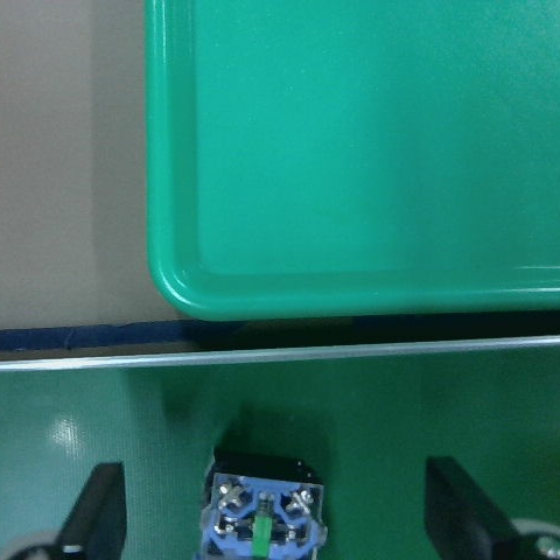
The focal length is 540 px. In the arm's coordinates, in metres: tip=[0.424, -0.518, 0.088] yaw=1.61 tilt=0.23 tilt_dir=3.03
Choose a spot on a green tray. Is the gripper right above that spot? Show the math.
Green tray: pixel (364, 156)
Going straight down, the gripper lands at: (265, 462)
Offset right in the picture ≈ 0.057 m
Offset up in the picture ≈ 0.126 m
Picture right, in the arm's axes = (cos(yaw), sin(yaw)) = (cos(1.61), sin(1.61)) = (-0.039, 0.999)
Picture up, in the arm's axes = (-sin(yaw), cos(yaw)) = (-0.999, -0.039)
Move = offset right * picture right + offset up * picture up = 0.057 * (-0.039, 0.999) + 0.126 * (-0.999, -0.039) = (-0.128, 0.052) m
Target = tip + move = (0.424, -0.518) + (-0.128, 0.052) = (0.296, -0.466) m
Length of the move = sqrt((-0.128)^2 + 0.052^2) = 0.138 m
Lined up (within 0.02 m)? 0.138 >= 0.02, so no
